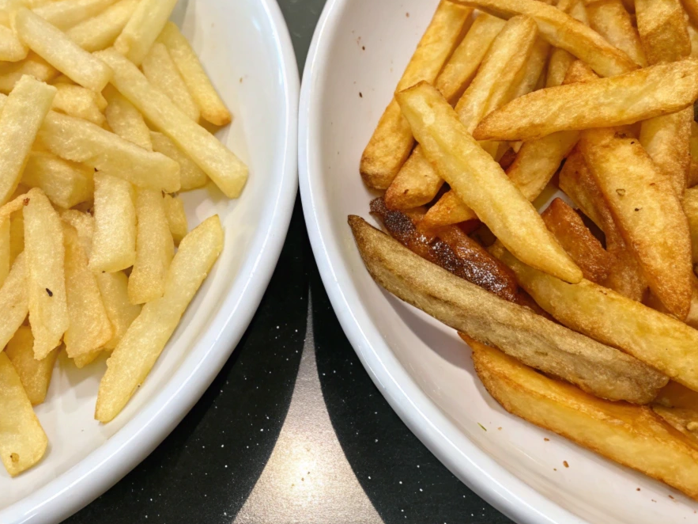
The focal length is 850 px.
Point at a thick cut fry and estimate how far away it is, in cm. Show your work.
Pixel: (502, 320)
Opposite edges: (349, 223), (653, 396)
Size in pixels = √((653 - 349)² + (396 - 223)²) = 350 px
Actual size ≈ 9.0 cm
Depth = focal length × actual size / size in pixels = 850 × 9.0 / 350 = 21.9 cm
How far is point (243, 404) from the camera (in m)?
0.266
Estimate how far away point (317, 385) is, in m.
0.268
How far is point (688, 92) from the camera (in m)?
0.221
